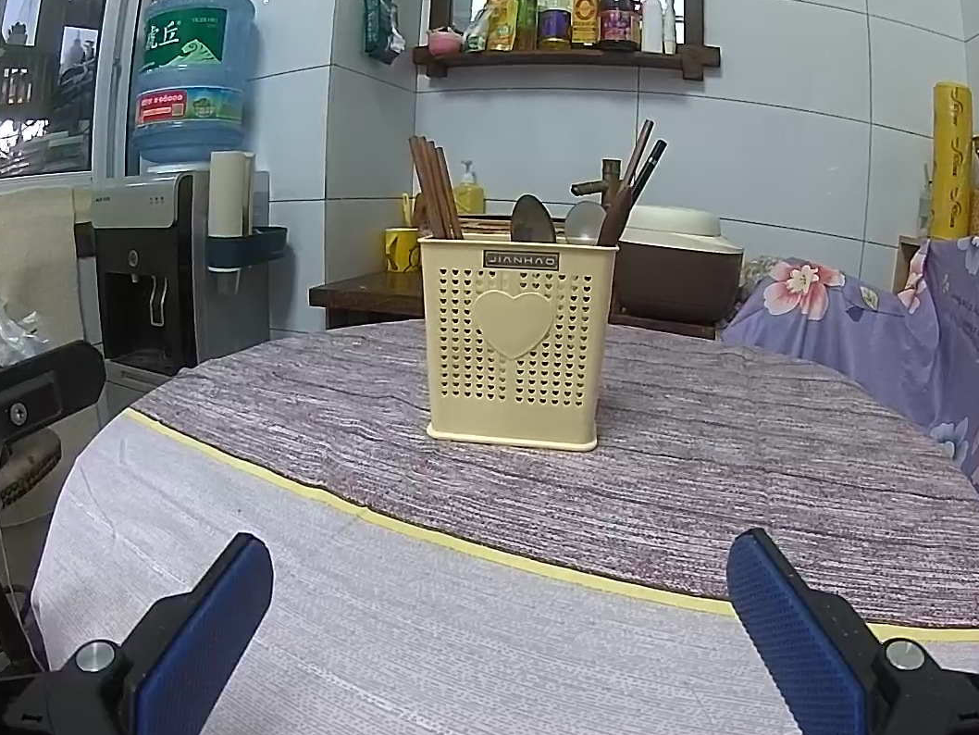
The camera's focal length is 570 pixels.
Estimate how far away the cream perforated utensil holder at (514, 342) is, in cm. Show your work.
True size ≈ 12.9 cm
Edges: (427, 338), (602, 349)
Apparent size = √((602 − 427)² + (349 − 338)²) = 175 px
Depth = focal length × true size ÷ apparent size = 570 × 12.9 ÷ 175 = 42.0 cm
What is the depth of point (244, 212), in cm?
98.7
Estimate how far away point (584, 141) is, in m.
1.312
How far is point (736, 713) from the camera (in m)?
0.187
